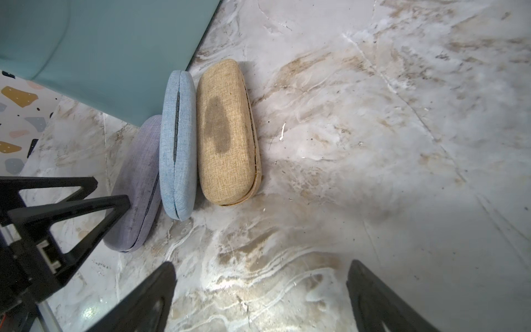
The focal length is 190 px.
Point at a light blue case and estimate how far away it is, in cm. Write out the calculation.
Location: (177, 160)
Edges: (178, 70), (178, 219)
Apparent size = 219 − 70 = 149 px
Actual size ≈ 14.9 cm
Distance = focal length × actual size / apparent size = 190 × 14.9 / 149 = 19.0 cm
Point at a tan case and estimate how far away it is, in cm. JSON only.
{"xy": [227, 139], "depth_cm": 17.8}
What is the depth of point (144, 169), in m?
0.211
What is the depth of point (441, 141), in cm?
13.9
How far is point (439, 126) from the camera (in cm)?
14.2
